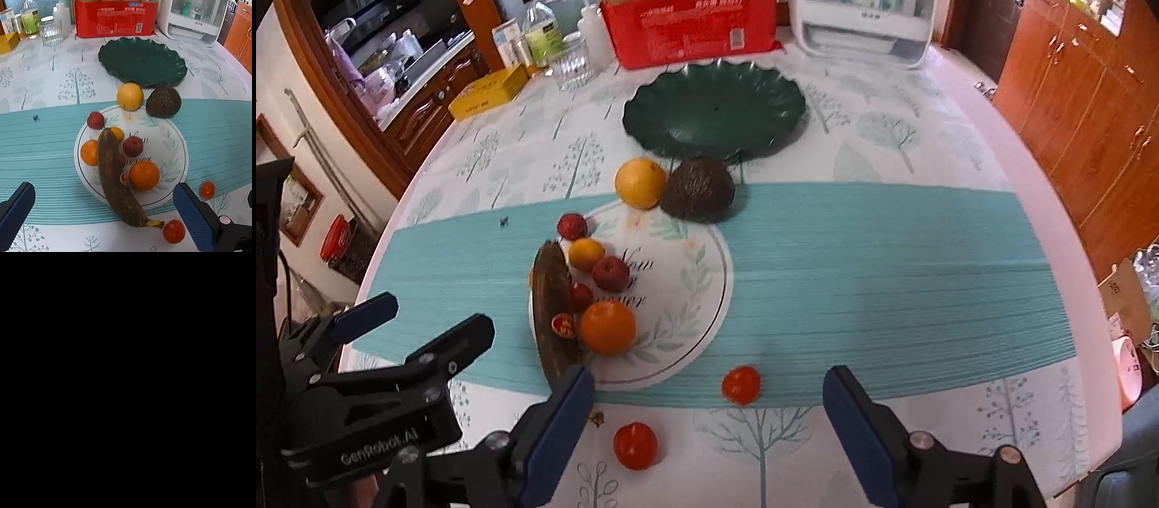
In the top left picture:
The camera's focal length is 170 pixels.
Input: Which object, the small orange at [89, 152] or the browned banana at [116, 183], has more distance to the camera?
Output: The small orange.
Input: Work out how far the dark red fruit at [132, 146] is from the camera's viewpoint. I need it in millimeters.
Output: Around 255 mm.
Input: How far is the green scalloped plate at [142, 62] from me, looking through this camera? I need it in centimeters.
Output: Around 40.6 cm.
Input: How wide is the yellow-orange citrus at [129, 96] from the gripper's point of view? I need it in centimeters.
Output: Around 5.3 cm.
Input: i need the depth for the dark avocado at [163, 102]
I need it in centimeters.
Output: Around 27.8 cm.
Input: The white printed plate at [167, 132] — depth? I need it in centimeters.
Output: Around 30.0 cm.
